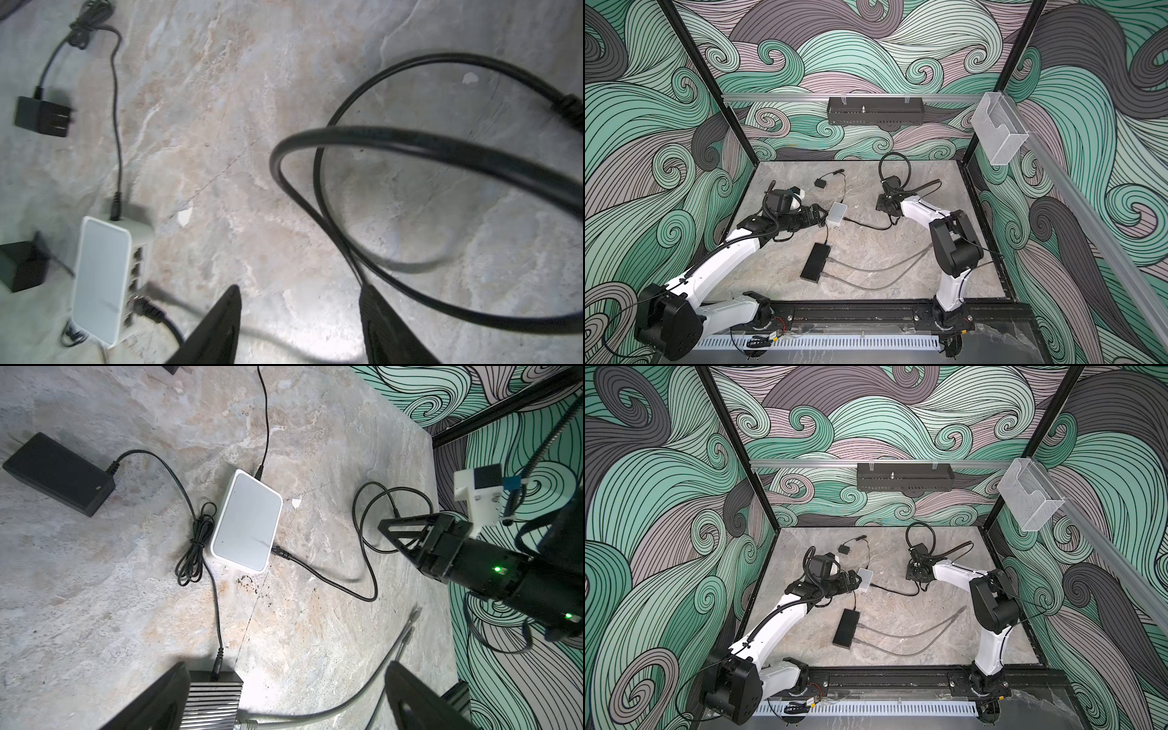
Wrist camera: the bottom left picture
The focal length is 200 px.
Prompt: From the tips of the fingers, how far forward along the approach axis is the black power brick located at (60, 473)? Answer in cm. Reply in plain English.
Response: Looks like 10.5 cm.

Prompt: left shift needed to align gripper with the black power brick located at (60, 473)? Answer yes or no.
Response: yes

